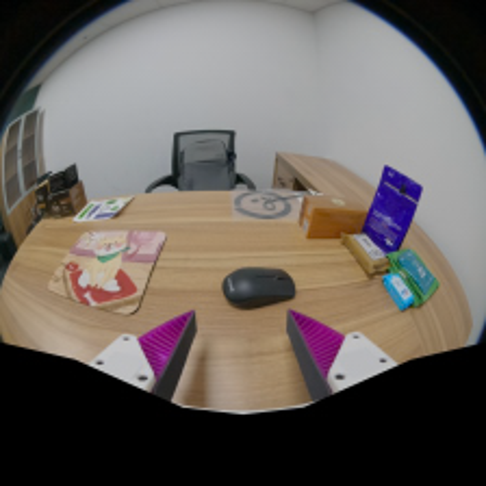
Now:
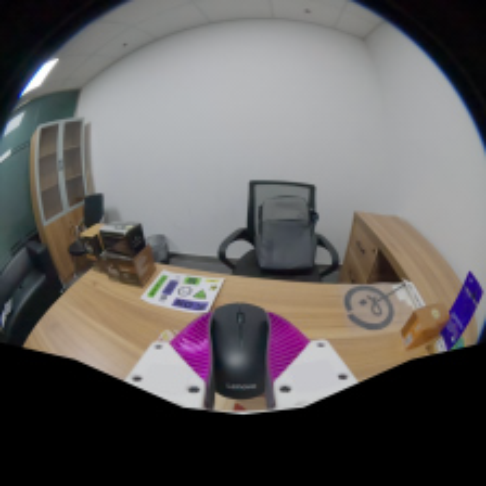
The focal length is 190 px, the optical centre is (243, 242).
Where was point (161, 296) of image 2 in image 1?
[87, 215]
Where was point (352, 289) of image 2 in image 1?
[247, 193]
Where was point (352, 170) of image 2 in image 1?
[278, 119]
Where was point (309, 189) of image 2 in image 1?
[229, 135]
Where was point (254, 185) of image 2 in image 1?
[179, 136]
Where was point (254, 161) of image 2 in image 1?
[183, 118]
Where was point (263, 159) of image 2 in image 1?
[191, 115]
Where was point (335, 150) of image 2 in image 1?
[261, 103]
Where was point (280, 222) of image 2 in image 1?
[200, 163]
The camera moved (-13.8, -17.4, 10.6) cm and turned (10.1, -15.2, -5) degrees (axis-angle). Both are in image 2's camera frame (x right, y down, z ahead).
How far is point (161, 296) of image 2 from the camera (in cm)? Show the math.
In image 1: (87, 215)
Lens distortion: too large to triangulate
Depth ≈ 45.9 cm
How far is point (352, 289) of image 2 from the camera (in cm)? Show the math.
In image 1: (247, 193)
Lens distortion: too large to triangulate
Depth ≈ 45.9 cm
